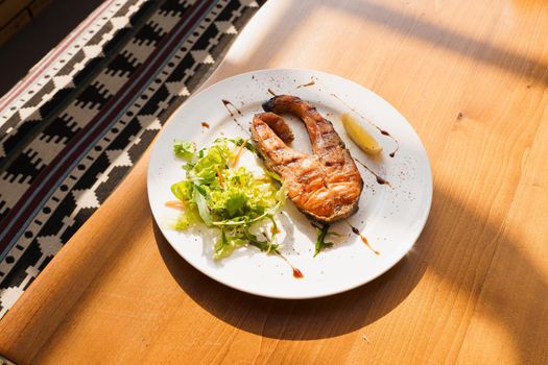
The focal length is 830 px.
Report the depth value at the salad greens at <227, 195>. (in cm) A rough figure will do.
approximately 76 cm
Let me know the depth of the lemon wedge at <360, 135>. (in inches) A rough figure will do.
approximately 33 in
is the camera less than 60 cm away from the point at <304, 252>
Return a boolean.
false
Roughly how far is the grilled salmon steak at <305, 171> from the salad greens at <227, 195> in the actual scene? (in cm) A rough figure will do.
approximately 8 cm
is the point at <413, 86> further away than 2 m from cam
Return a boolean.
false
